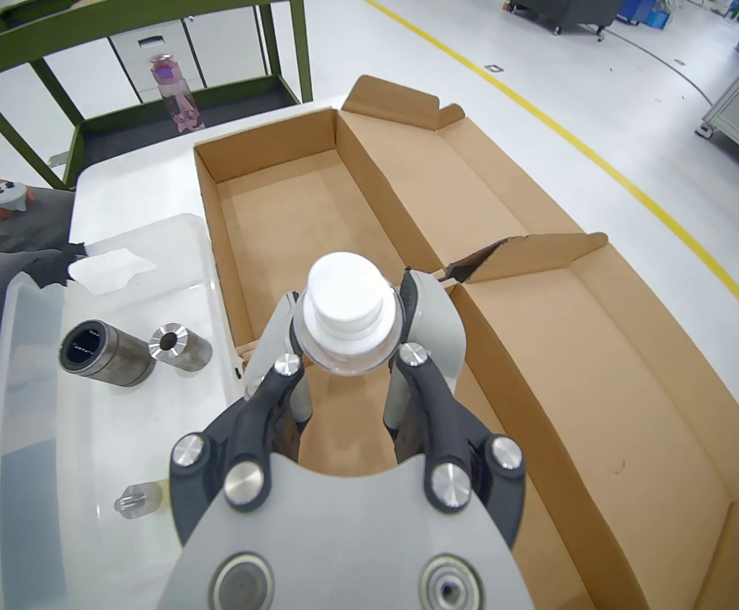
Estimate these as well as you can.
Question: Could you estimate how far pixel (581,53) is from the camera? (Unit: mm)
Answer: 2153 mm

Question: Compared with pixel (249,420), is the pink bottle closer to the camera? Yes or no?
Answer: no

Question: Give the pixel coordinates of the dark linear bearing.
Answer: (105,349)

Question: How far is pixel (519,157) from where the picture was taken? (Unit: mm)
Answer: 1398 mm

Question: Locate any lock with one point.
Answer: I can't tell, because I don't see any lock.

